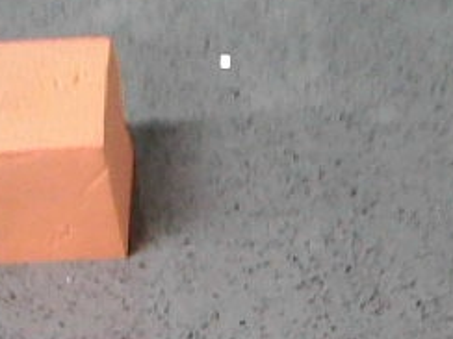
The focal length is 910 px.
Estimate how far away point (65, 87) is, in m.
0.33
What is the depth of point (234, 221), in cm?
36.8
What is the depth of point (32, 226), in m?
0.34
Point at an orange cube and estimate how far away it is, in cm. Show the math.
Location: (34, 158)
Opposite edges: (27, 42), (38, 260)
Size in the image = sqrt((38 - 27)**2 + (260 - 42)**2) = 218 px
True size ~ 8.3 cm
Depth = focal length * true size / size in the image = 910 * 8.3 / 218 = 34.6 cm
